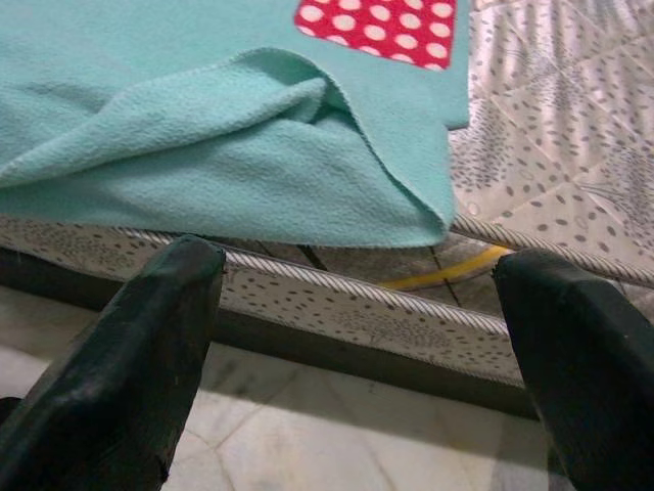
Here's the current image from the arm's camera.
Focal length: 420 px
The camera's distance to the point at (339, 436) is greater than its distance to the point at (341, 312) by 23.3cm.
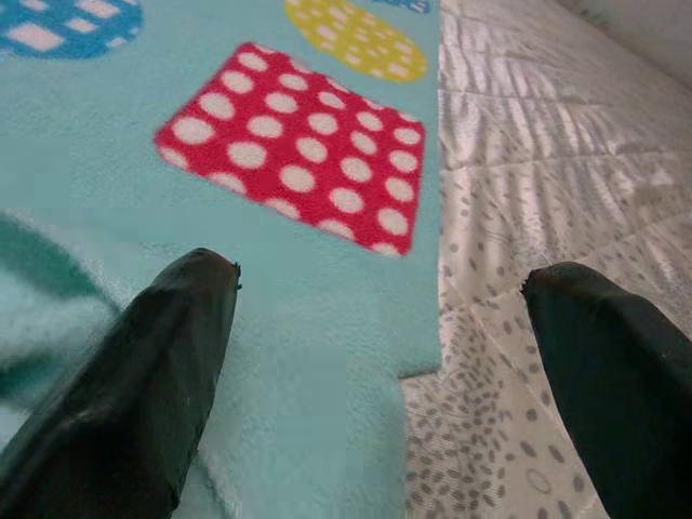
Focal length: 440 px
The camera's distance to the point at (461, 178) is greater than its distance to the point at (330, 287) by 11.4cm.
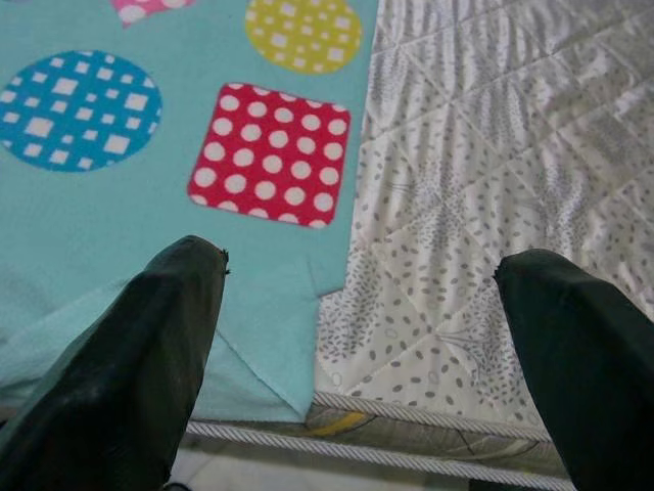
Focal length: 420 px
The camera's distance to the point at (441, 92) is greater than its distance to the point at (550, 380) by 39.6cm.
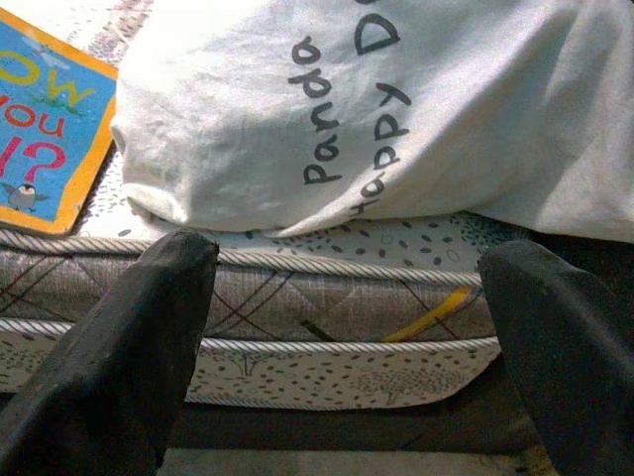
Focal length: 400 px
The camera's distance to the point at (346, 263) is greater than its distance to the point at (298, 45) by 5.3cm.
